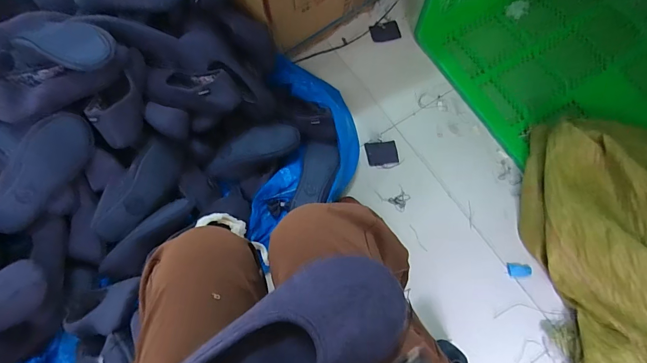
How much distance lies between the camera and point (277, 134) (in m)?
0.838

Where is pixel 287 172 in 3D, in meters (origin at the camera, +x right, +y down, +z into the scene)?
(-0.083, -0.022, 0.832)

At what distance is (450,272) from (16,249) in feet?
3.334

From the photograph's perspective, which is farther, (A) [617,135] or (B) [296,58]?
(B) [296,58]

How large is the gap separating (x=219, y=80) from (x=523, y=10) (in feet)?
2.863

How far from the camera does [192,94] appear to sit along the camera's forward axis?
2.470 feet

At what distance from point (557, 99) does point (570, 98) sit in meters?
0.040

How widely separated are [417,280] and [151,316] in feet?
2.011

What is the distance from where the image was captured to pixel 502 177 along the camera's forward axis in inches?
34.80

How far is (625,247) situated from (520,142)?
318mm

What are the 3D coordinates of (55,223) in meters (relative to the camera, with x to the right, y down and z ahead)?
(-0.555, 0.086, 0.739)

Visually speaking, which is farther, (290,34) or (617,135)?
(290,34)

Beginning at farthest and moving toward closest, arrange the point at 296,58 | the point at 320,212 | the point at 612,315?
1. the point at 296,58
2. the point at 612,315
3. the point at 320,212

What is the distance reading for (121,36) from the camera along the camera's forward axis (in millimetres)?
773

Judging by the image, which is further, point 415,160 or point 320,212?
point 415,160

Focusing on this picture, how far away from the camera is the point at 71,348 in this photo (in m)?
0.731

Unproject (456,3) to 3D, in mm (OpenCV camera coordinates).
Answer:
(355, -473, 950)

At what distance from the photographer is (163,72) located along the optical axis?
31.20 inches

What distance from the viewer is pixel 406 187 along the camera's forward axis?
88.0cm

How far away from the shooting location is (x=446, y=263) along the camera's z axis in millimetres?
818

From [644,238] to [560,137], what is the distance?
256 mm

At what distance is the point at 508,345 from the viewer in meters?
0.771

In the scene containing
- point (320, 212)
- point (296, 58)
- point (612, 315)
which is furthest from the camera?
point (296, 58)
